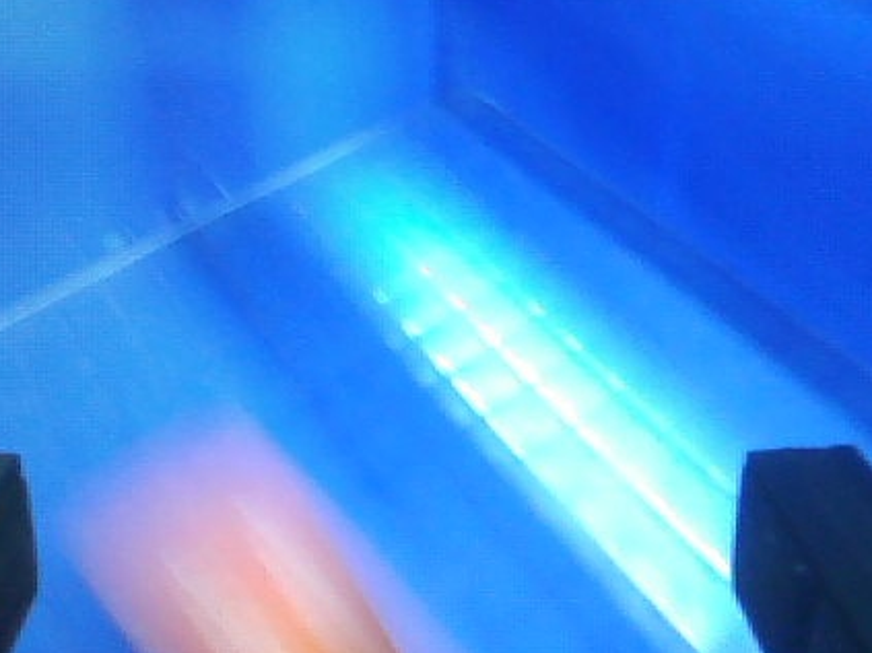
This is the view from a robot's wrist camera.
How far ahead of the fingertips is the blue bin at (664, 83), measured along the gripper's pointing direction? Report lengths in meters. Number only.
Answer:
0.244
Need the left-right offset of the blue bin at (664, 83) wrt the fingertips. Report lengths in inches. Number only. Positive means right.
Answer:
4.2
